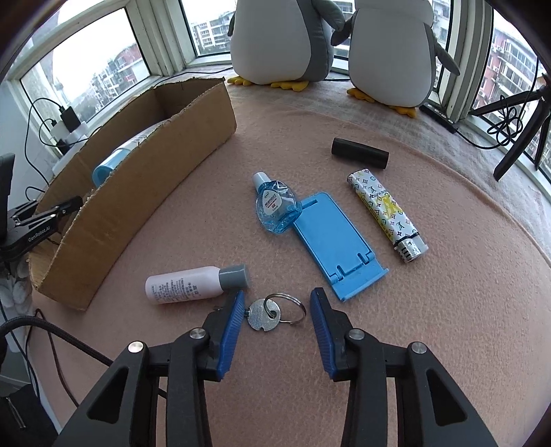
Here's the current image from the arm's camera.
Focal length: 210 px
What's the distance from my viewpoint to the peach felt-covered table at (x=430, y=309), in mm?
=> ~110 mm
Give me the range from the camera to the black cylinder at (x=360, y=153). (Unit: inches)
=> ~6.5 in
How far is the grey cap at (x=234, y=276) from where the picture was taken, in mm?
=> ~122 mm
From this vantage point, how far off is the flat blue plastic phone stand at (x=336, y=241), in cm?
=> ~13.8 cm
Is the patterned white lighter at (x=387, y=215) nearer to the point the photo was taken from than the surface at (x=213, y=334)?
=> no
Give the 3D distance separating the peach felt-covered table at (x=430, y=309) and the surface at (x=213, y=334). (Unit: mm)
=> ~134 mm
